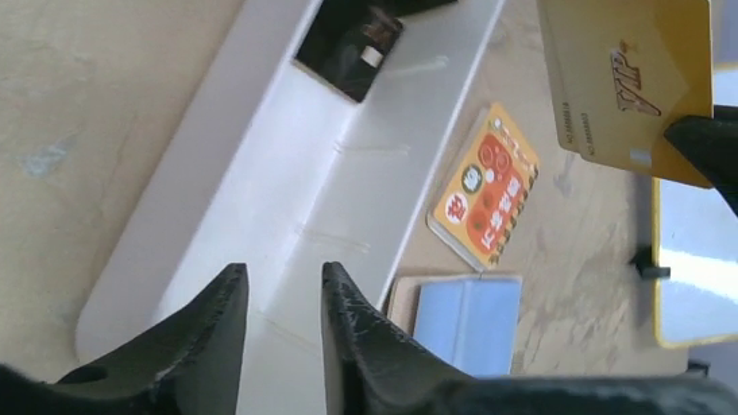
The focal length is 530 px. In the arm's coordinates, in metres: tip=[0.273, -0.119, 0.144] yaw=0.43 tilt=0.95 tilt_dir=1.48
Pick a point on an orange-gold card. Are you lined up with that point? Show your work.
Orange-gold card: pixel (632, 55)
Where the gripper would land, going straight down: (208, 248)
Offset right in the picture: about 0.122 m
Offset up in the picture: about 0.069 m
Picture right, in the arm's axes = (cos(yaw), sin(yaw)) = (cos(0.43), sin(0.43)) = (0.909, 0.417)
Picture up, in the arm's axes = (-sin(yaw), cos(yaw)) = (-0.417, 0.909)
Move = offset right * picture right + offset up * picture up = 0.122 * (0.909, 0.417) + 0.069 * (-0.417, 0.909) = (0.082, 0.114) m
Target = tip + move = (0.273, -0.119) + (0.082, 0.114) = (0.355, -0.005) m
Distance to move = sqrt(0.082^2 + 0.114^2) = 0.140 m
Lined up (within 0.02 m)? 0.140 >= 0.02, so no
